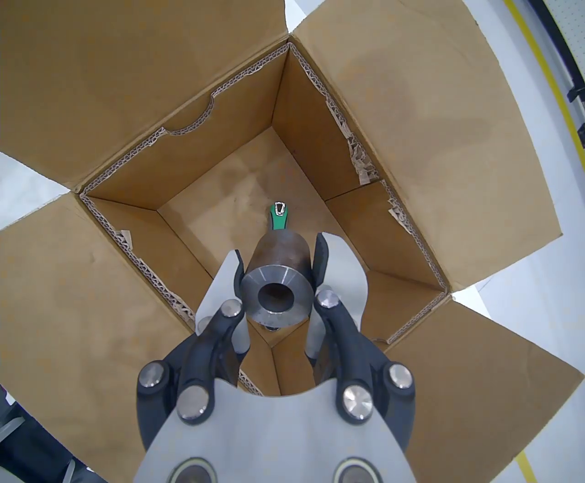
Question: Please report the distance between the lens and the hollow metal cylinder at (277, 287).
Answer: Close to 11.2 centimeters.

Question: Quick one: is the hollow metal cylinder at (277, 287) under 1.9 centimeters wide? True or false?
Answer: False

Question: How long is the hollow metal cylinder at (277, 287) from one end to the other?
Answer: around 5.2 centimeters

